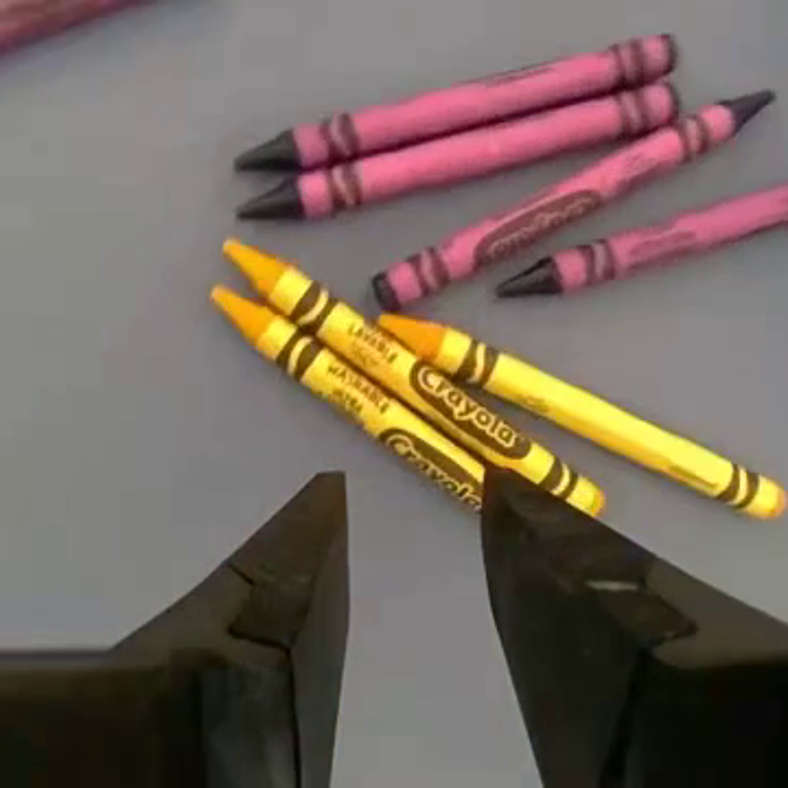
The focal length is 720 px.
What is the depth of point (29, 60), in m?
0.14
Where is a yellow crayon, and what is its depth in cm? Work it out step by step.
Pixel: (294, 294)
Opposite edges: (226, 245), (596, 514)
Span in pixels = √((596 - 226)² + (514 - 245)²) = 457 px
Physical span ≈ 9.4 cm
Distance = focal length × physical span / span in pixels = 720 × 9.4 / 457 = 14.8 cm
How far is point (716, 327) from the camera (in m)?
0.15
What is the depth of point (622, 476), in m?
0.15
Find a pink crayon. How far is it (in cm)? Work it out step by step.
Pixel: (508, 230)
Opposite edges: (377, 297), (773, 97)
Span in pixels = √((773 - 377)² + (297 - 97)²) = 444 px
Physical span ≈ 9.4 cm
Distance = focal length × physical span / span in pixels = 720 × 9.4 / 444 = 15.2 cm
